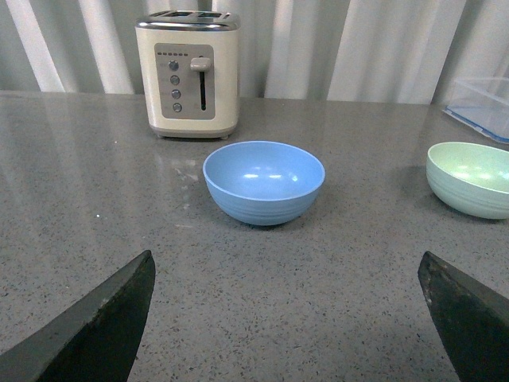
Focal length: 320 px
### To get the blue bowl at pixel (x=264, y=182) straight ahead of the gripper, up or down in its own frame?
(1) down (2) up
1

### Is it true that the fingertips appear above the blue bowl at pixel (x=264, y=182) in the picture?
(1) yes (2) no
2

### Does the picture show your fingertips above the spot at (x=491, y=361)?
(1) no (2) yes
2

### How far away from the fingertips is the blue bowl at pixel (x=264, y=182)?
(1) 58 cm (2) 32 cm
2

